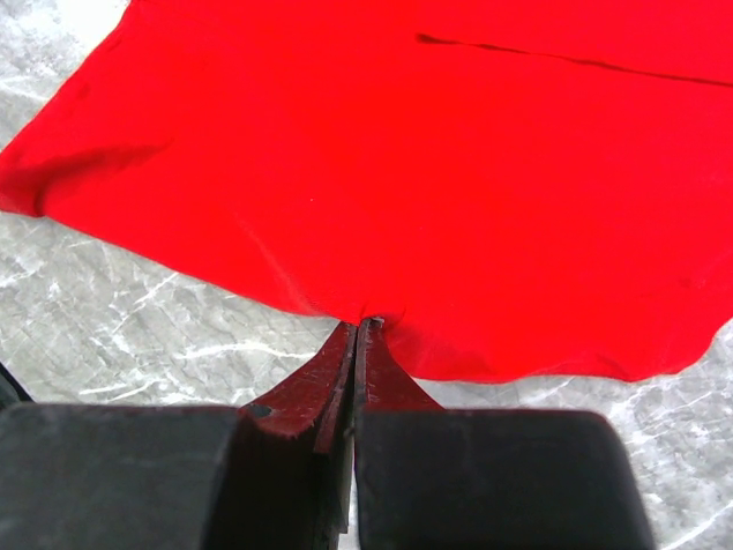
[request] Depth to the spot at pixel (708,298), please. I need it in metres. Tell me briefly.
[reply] The spot at pixel (708,298) sits 0.221 metres from the camera.
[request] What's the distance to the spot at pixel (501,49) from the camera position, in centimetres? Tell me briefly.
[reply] The depth of the spot at pixel (501,49) is 19.7 centimetres.
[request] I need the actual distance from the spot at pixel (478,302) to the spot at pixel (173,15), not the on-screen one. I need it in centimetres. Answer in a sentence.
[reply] The spot at pixel (173,15) lies at a distance from the spot at pixel (478,302) of about 18.6 centimetres.
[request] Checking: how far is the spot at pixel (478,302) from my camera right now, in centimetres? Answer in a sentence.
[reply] The distance between the lens and the spot at pixel (478,302) is 22.0 centimetres.
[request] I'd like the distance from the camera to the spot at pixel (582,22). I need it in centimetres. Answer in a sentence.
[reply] Relative to the camera, the spot at pixel (582,22) sits at a depth of 19.1 centimetres.
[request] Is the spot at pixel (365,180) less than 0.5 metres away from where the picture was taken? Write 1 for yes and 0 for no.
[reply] 1
